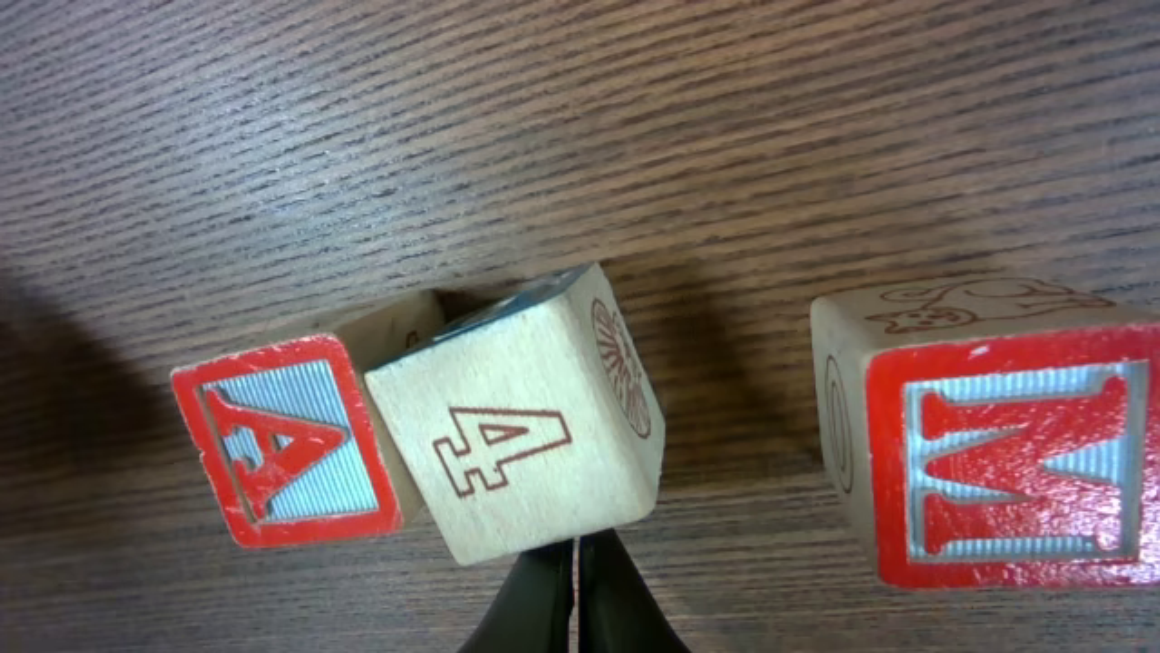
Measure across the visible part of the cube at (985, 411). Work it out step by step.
Actual size ≈ 4.0 cm
Edges: (985, 278), (985, 584)
Size in the image = 584 − 278 = 306 px
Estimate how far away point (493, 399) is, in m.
0.07
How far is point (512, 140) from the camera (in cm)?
9.4
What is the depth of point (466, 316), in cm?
10.1
